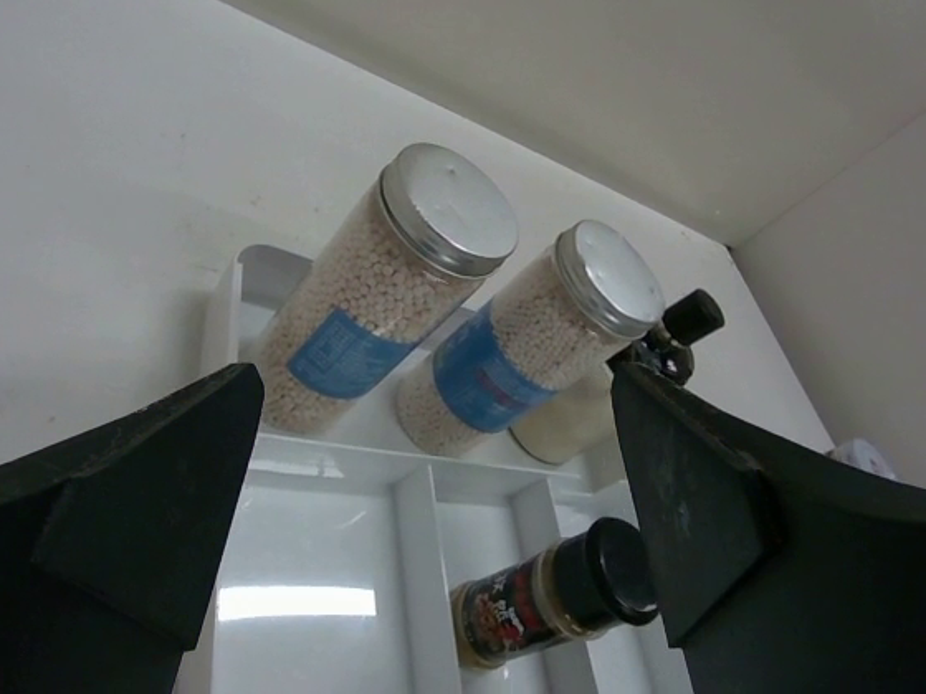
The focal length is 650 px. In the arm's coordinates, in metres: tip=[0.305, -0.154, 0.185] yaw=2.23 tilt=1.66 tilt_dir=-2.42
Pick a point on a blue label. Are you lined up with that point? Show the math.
Blue label: pixel (483, 389)
Going straight down, the gripper lands at: (186, 606)
Gap right in the picture ≈ 0.096 m
Gap up in the picture ≈ 0.106 m
Picture right, in the arm's axes = (cos(yaw), sin(yaw)) = (cos(2.23), sin(2.23)) = (-0.612, 0.790)
Picture up, in the arm's axes = (-sin(yaw), cos(yaw)) = (-0.790, -0.612)
Move = gap right × picture right + gap up × picture up = 0.096 × (-0.612, 0.790) + 0.106 × (-0.790, -0.612) = (-0.142, 0.011) m
Goal = tip + move = (0.305, -0.154) + (-0.142, 0.011) = (0.163, -0.143) m
Distance to move = √((-0.142)² + 0.011²) = 0.142 m
Lined up (within 0.02 m)? 0.142 ≥ 0.02, so no
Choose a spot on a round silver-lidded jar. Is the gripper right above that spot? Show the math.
Round silver-lidded jar: pixel (430, 230)
Going straight down, the gripper lands at: (186, 606)
Gap right in the picture ≈ 0.010 m
Gap up in the picture ≈ 0.085 m
Picture right, in the arm's axes = (cos(yaw), sin(yaw)) = (cos(2.23), sin(2.23)) = (-0.612, 0.790)
Picture up, in the arm's axes = (-sin(yaw), cos(yaw)) = (-0.790, -0.612)
Move = gap right × picture right + gap up × picture up = 0.010 × (-0.612, 0.790) + 0.085 × (-0.790, -0.612) = (-0.073, -0.044) m
Goal = tip + move = (0.305, -0.154) + (-0.073, -0.044) = (0.232, -0.198) m
Distance to move = √((-0.073)² + (-0.044)²) = 0.085 m
Lined up (within 0.02 m)? 0.085 ≥ 0.02, so no
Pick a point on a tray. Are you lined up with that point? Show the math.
Tray: pixel (357, 529)
Going straight down, the gripper lands at: (186, 606)
Gap right in the picture ≈ 0.068 m
Gap up in the picture ≈ 0.050 m
Picture right, in the arm's axes = (cos(yaw), sin(yaw)) = (cos(2.23), sin(2.23)) = (-0.612, 0.790)
Picture up, in the arm's axes = (-sin(yaw), cos(yaw)) = (-0.790, -0.612)
Move = gap right × picture right + gap up × picture up = 0.068 × (-0.612, 0.790) + 0.050 × (-0.790, -0.612) = (-0.081, 0.023) m
Goal = tip + move = (0.305, -0.154) + (-0.081, 0.023) = (0.224, -0.131) m
Distance to move = √((-0.081)² + 0.023²) = 0.084 m
Lined up (within 0.02 m)? 0.084 ≥ 0.02, so no
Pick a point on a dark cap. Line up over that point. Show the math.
Dark cap: pixel (692, 318)
Going straight down, the gripper lands at: (186, 606)
Gap right in the picture ≈ 0.182 m
Gap up in the picture ≈ 0.147 m
Picture right, in the arm's axes = (cos(yaw), sin(yaw)) = (cos(2.23), sin(2.23)) = (-0.612, 0.790)
Picture up, in the arm's axes = (-sin(yaw), cos(yaw)) = (-0.790, -0.612)
Move = gap right × picture right + gap up × picture up = 0.182 × (-0.612, 0.790) + 0.147 × (-0.790, -0.612) = (-0.228, 0.054) m
Goal = tip + move = (0.305, -0.154) + (-0.228, 0.054) = (0.077, -0.100) m
Distance to move = √((-0.228)² + 0.054²) = 0.234 m
Lined up before the move (within 0.02 m)? 0.234 ≥ 0.02, so no
